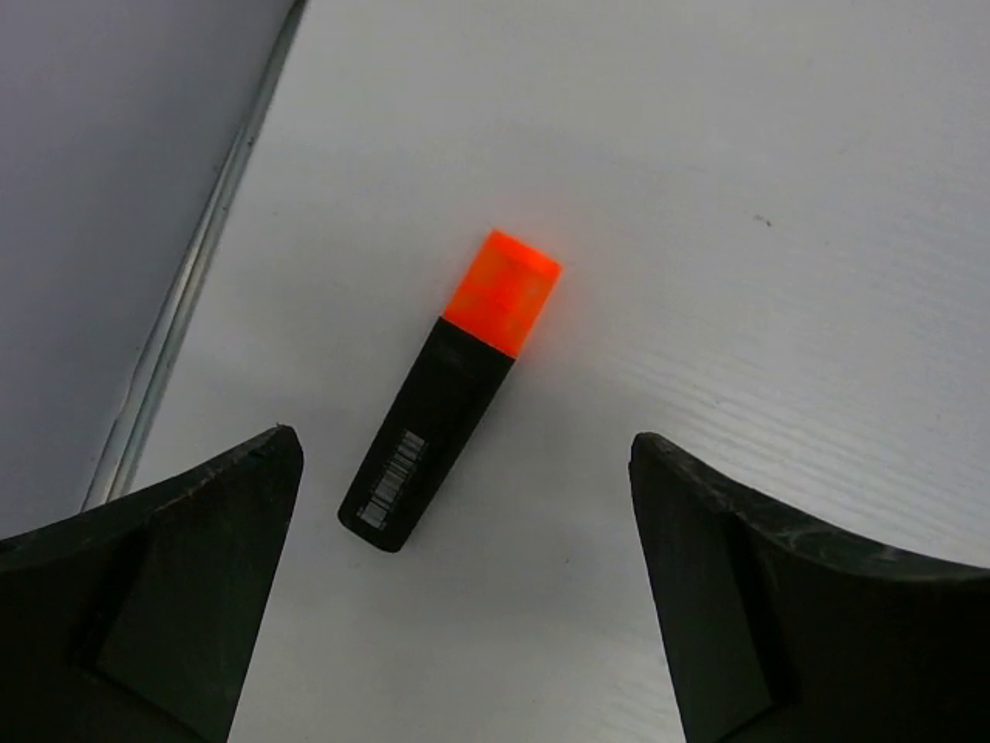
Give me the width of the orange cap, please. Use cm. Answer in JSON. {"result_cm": 2.5}
